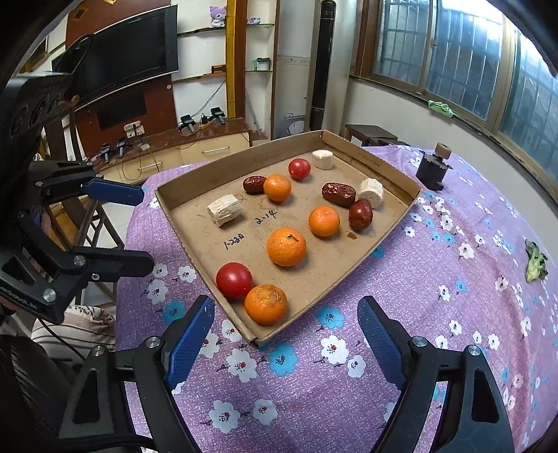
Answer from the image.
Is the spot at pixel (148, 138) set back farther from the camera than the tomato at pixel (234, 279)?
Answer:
yes
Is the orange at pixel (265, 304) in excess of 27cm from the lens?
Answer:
no
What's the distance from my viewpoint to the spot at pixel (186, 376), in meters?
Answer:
about 0.067m
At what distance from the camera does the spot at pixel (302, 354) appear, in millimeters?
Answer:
about 152mm
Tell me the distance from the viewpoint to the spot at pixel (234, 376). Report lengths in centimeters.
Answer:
about 13.5cm
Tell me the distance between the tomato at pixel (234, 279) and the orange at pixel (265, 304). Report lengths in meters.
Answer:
about 0.031m
